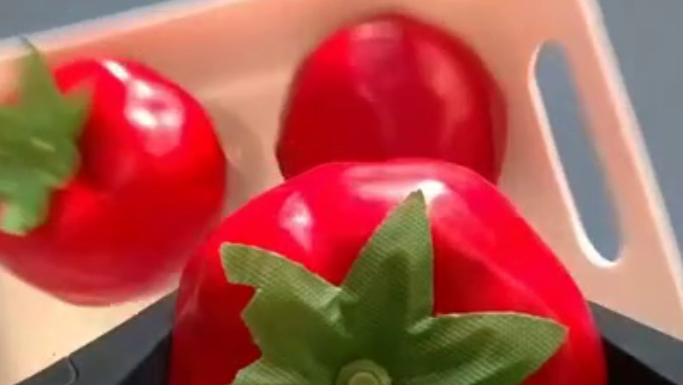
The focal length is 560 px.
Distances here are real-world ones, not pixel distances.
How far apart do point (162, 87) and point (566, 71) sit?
0.144m

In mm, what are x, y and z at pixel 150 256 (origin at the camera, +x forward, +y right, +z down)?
(151, -52, 18)

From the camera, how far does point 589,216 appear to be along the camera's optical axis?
0.201m

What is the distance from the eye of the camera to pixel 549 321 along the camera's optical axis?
67 mm

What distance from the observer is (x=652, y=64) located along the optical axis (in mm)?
211

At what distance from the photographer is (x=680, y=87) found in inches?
8.27

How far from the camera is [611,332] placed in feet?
0.270

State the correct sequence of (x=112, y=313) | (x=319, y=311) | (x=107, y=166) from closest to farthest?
(x=319, y=311) < (x=107, y=166) < (x=112, y=313)

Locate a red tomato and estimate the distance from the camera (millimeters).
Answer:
(383, 347), 67 millimeters

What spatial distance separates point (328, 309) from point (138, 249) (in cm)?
9.8

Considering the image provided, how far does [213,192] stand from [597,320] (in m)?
0.107

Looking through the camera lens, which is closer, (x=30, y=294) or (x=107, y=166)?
(x=107, y=166)

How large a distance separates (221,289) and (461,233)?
31 mm

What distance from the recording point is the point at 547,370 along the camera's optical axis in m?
0.067

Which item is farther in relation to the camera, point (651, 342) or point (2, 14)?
point (2, 14)

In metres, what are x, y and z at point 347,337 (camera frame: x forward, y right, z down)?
(0.066, 0.001, 0.017)

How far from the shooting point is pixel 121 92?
5.72 inches

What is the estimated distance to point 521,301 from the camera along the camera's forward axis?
6.9 cm
